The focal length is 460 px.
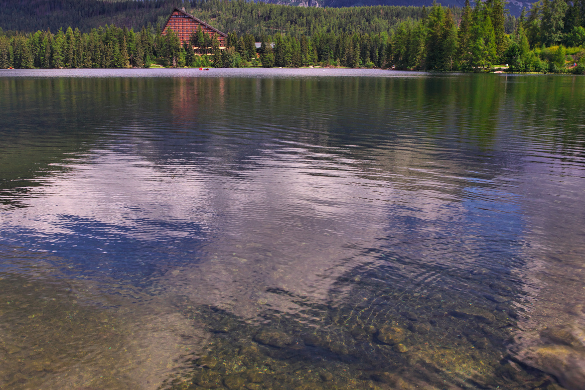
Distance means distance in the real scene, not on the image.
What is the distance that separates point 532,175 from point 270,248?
1313 cm

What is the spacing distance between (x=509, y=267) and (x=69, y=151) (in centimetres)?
2052

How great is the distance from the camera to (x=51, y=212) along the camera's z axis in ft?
43.2

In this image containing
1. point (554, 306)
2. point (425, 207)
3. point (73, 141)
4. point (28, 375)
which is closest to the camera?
point (28, 375)

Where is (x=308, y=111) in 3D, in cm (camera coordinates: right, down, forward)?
(142, -759, 4181)

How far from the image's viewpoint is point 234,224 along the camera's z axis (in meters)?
12.6

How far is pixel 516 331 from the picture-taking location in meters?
7.88

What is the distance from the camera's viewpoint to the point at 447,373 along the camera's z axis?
22.3ft

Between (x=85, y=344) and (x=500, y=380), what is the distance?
6059 mm

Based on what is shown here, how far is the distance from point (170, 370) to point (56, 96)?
57.5 m

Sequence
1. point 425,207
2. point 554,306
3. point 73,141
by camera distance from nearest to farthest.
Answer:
point 554,306, point 425,207, point 73,141

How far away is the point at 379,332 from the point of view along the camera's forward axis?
25.3 feet

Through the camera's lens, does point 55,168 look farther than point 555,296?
Yes

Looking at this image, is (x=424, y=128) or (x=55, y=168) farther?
(x=424, y=128)

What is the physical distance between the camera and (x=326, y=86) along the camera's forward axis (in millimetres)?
77572

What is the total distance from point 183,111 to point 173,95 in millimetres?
18918

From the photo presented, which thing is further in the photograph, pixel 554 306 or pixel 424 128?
pixel 424 128

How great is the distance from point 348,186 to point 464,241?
5782mm

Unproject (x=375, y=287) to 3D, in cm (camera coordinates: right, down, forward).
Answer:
(159, 178, 919)

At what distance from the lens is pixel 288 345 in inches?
285

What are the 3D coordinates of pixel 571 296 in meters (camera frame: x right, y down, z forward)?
(5.18, 1.87, 9.09)

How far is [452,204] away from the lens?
48.5 feet

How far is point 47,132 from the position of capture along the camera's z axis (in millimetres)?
28474
